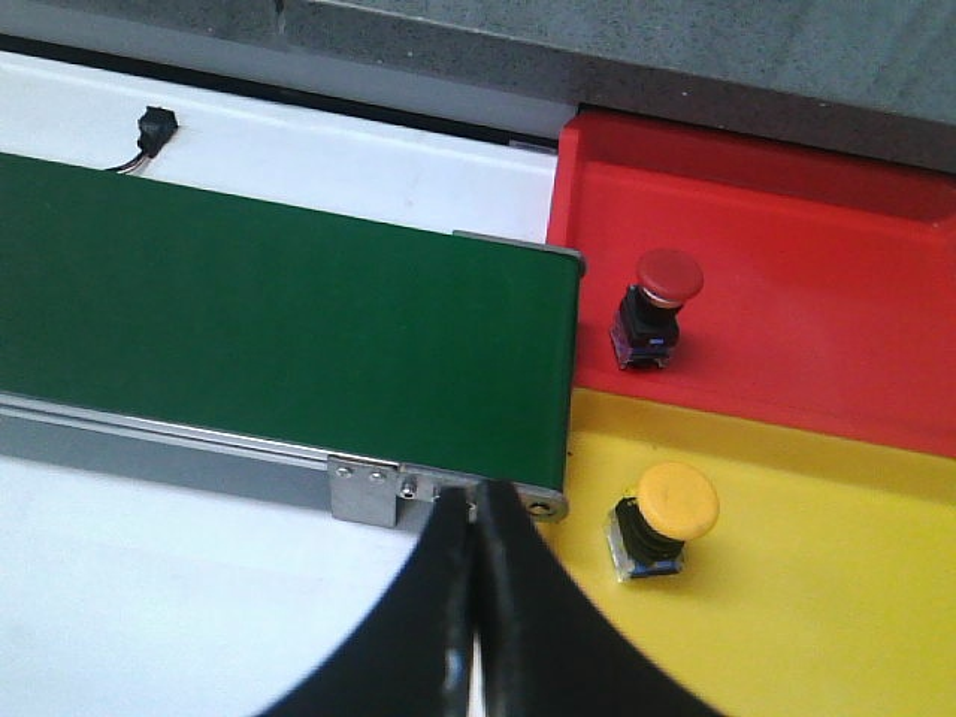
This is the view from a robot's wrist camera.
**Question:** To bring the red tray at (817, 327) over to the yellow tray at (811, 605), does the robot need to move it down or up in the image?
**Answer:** down

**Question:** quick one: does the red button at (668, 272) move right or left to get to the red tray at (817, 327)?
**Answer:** right

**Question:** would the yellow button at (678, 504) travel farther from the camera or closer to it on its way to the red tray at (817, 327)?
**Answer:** farther

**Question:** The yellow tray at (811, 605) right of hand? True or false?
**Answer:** true

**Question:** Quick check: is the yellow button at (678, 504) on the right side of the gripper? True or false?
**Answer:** true

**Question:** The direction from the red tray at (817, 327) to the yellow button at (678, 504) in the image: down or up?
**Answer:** down

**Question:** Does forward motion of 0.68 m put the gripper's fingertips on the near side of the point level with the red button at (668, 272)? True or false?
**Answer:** false

